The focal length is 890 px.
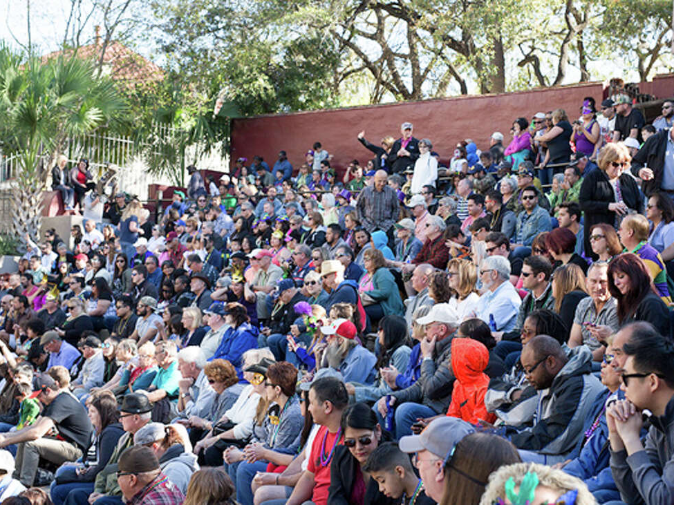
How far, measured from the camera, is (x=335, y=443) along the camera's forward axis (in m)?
5.93

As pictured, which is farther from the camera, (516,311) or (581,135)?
(581,135)

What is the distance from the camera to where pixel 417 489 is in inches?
185

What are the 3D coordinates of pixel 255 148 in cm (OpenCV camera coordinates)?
(-221, -281, 2415)

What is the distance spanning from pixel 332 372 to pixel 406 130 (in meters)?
9.52

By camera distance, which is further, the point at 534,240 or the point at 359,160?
the point at 359,160

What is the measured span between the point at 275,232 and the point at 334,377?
7767 mm

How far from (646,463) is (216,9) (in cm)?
2280

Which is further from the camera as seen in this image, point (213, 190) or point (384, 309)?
point (213, 190)

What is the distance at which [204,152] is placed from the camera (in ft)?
80.7

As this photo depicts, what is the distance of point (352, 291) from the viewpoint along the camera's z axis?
973 centimetres

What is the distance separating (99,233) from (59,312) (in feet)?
16.9

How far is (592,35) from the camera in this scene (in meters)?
26.1

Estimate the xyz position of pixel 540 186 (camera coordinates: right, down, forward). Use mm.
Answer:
(2987, -972, 12967)

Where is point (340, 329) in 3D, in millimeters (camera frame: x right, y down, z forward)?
(31, 682, 7825)

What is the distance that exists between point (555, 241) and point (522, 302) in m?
0.83

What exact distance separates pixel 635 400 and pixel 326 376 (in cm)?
282

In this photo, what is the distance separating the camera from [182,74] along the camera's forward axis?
2461 centimetres

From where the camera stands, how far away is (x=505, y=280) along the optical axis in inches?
315

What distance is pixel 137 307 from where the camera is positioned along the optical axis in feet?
42.1

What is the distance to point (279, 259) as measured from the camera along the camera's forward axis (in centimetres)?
1298

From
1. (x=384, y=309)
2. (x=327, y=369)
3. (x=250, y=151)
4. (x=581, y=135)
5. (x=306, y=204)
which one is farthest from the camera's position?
(x=250, y=151)

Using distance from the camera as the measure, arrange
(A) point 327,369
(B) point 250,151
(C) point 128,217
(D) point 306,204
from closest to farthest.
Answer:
(A) point 327,369 < (D) point 306,204 < (C) point 128,217 < (B) point 250,151
